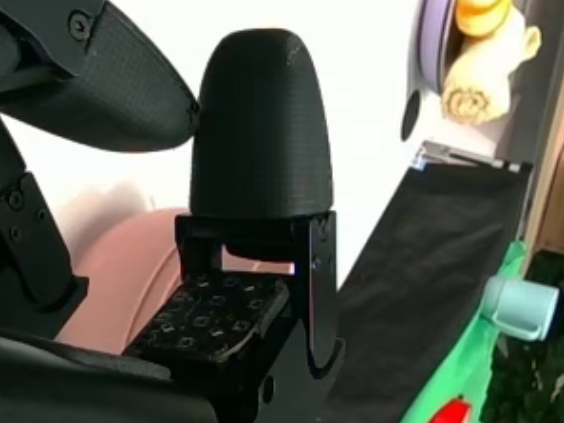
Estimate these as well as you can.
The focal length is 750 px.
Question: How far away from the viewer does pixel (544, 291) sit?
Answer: 106.3 cm.

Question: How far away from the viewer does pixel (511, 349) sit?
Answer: 377.6 cm.

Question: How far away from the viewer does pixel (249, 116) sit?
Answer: 12.6 cm.

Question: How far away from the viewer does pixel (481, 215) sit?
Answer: 108.9 cm.

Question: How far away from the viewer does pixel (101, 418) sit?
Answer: 7.3 cm.

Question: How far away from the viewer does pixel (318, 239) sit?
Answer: 12.9 cm.

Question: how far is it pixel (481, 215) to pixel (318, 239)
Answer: 99.9 cm.

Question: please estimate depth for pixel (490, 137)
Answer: 184.7 cm.

